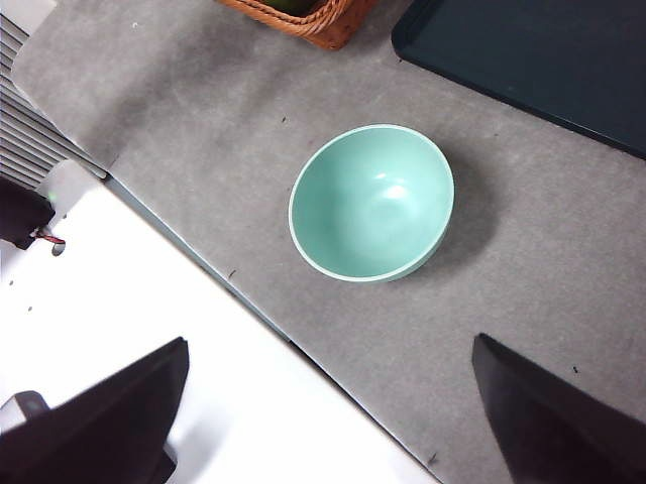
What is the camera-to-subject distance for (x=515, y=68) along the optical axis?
1.199 feet

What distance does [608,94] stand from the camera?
1.085ft

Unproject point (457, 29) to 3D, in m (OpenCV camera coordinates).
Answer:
(0.110, -0.184, 0.398)

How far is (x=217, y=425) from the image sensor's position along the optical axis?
363 mm

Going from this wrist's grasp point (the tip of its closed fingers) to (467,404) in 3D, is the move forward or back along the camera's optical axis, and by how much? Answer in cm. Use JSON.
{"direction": "forward", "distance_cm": 17.9}

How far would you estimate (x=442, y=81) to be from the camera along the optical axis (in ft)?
1.282

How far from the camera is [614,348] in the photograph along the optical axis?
0.927ft

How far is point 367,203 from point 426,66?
0.444 feet

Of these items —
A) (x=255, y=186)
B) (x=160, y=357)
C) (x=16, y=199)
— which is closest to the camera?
(x=160, y=357)

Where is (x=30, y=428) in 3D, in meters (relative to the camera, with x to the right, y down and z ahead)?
(-0.052, 0.032, 0.078)

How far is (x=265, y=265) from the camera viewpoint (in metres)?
0.396

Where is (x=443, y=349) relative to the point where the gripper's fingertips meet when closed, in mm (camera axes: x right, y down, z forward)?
(78, 47, 196)

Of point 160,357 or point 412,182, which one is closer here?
point 160,357

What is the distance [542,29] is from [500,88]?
0.062m

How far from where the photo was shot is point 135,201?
0.494m

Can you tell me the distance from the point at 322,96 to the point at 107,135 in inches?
10.62

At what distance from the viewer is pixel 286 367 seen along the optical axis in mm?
358

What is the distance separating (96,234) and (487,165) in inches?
15.56

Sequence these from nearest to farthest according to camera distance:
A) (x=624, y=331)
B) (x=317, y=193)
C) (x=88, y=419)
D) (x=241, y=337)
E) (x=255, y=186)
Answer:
(x=88, y=419) → (x=624, y=331) → (x=317, y=193) → (x=241, y=337) → (x=255, y=186)

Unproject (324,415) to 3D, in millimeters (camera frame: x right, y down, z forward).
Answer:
(-5, 129, 335)

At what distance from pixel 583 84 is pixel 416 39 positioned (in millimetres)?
147

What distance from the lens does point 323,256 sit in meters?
0.328

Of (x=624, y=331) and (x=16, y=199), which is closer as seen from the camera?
(x=624, y=331)

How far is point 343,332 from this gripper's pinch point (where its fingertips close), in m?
0.231

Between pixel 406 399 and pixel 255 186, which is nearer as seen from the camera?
pixel 406 399

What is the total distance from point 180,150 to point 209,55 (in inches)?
4.69

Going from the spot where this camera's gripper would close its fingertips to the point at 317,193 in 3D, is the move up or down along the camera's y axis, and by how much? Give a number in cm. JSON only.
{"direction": "up", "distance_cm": 6.7}
